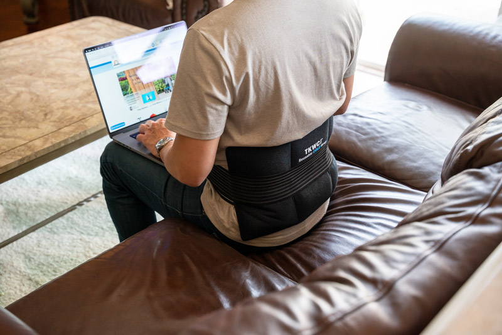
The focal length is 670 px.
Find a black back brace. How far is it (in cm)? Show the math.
Location: (277, 182)
Opposite edges: (230, 203), (332, 157)
Span in pixels = sqrt((332 - 230)^2 + (203 - 157)^2) = 112 px
Actual span: about 27.5 cm
Distance = focal length * actual span / span in pixels = 670 * 27.5 / 112 = 164.5 cm
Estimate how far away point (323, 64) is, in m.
1.55
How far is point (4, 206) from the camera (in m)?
2.53
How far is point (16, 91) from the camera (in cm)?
221.6
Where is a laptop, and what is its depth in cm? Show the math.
Location: (135, 80)
Opposite edges: (117, 142), (153, 29)
Span in pixels = sqrt((153 - 117)^2 + (142 - 29)^2) = 119 px
Actual span: about 35.2 cm
Distance = focal length * actual span / span in pixels = 670 * 35.2 / 119 = 198.2 cm
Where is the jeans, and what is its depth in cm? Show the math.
Location: (150, 196)
Opposite edges: (101, 169), (261, 249)
Span in pixels = sqrt((261 - 101)^2 + (249 - 169)^2) = 179 px
Actual span: about 51.7 cm
Distance = focal length * actual span / span in pixels = 670 * 51.7 / 179 = 193.5 cm
